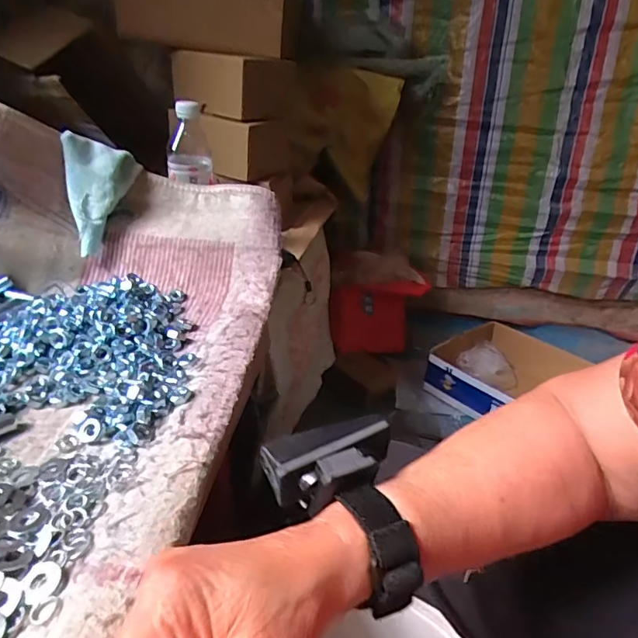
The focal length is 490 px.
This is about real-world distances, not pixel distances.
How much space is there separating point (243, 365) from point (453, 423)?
853mm

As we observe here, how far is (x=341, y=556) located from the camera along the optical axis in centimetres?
21.4

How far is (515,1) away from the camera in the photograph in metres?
1.20

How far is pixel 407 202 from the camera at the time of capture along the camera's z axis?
4.458ft

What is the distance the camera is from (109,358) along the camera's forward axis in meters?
0.43

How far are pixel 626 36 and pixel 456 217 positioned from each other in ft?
1.86

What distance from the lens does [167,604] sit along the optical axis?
0.599 feet

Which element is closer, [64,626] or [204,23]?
[64,626]

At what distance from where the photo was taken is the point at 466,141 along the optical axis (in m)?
1.27

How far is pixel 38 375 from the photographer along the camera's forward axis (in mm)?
412

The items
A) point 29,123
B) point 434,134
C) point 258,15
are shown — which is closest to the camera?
point 29,123

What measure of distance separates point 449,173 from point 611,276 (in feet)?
1.85

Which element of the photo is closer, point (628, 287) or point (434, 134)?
point (434, 134)

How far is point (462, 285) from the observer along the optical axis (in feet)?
4.85

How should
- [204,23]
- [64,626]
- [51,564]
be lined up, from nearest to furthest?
[64,626], [51,564], [204,23]

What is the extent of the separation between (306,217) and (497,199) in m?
0.61

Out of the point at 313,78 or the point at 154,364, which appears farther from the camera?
the point at 313,78

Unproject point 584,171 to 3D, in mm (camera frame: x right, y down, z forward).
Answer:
(701, -391, 1286)

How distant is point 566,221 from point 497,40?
0.50m

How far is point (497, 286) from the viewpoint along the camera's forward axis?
1.47 m

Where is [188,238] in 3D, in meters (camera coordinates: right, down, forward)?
(-0.153, -0.094, 0.570)

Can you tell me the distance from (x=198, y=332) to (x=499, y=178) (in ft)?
3.56

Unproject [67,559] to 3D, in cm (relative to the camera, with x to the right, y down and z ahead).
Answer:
(-14.0, 13.4, 27.0)
